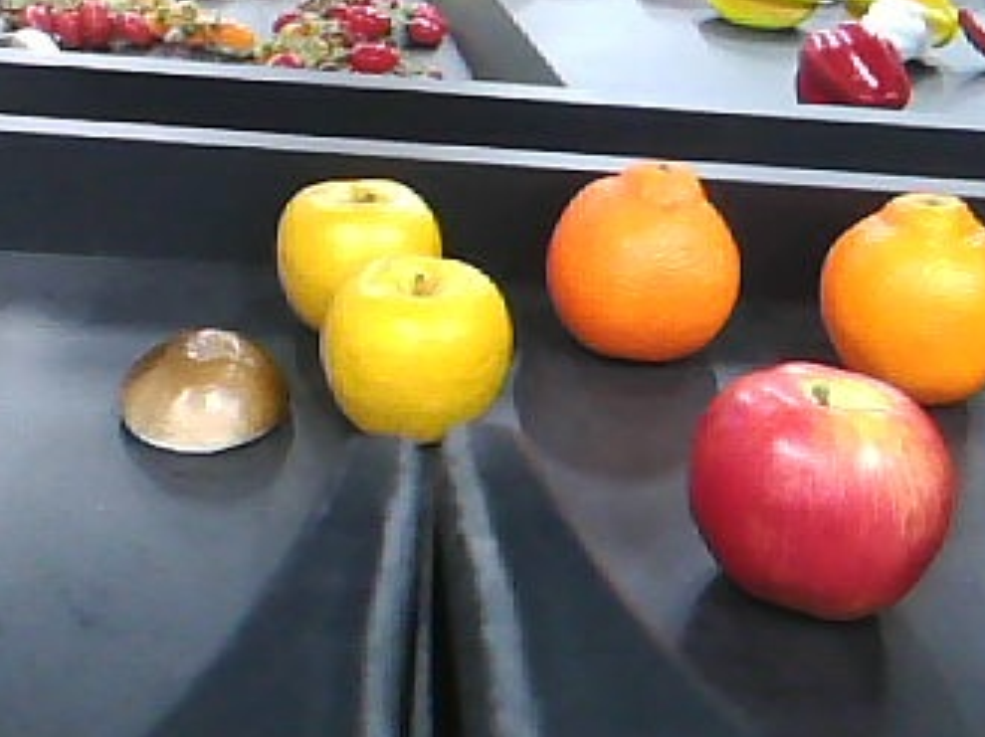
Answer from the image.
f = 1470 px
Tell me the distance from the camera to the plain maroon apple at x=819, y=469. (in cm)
52.9

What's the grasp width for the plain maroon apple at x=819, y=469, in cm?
9.3

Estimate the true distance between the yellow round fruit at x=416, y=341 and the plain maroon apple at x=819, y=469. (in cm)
17.5

